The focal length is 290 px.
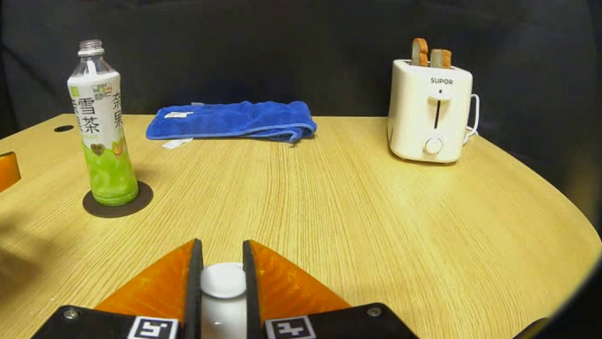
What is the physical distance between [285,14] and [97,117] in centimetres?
44.8

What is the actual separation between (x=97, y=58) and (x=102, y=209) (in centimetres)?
18.4

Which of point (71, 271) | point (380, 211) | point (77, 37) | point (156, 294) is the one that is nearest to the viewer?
point (156, 294)

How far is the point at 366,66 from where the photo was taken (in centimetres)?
55.5

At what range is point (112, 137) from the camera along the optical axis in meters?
0.232

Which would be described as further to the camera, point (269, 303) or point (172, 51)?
point (172, 51)

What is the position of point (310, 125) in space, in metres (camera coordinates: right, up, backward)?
(0.017, 0.086, -0.493)

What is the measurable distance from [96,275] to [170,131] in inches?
14.99

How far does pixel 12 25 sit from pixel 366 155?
1.095 meters

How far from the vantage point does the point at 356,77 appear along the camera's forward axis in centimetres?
56.9

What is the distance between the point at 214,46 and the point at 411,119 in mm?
432

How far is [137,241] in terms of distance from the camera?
217 millimetres

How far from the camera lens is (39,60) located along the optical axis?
1.665 feet

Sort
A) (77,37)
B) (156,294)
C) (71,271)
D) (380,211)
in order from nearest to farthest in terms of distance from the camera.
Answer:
(156,294) < (71,271) < (380,211) < (77,37)

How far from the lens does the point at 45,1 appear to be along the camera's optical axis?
0.407 meters

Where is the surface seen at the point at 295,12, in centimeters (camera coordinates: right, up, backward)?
(0.8, 35.1, -49.2)

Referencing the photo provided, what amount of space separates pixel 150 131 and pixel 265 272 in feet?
1.565

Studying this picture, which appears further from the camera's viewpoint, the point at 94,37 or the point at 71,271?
the point at 94,37

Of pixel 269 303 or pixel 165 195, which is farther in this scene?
pixel 165 195

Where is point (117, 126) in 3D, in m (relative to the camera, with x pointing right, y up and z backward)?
(-0.181, 0.044, -0.235)

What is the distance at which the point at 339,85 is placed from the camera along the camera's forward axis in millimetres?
579

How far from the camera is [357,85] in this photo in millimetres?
579

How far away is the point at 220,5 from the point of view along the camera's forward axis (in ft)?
1.571
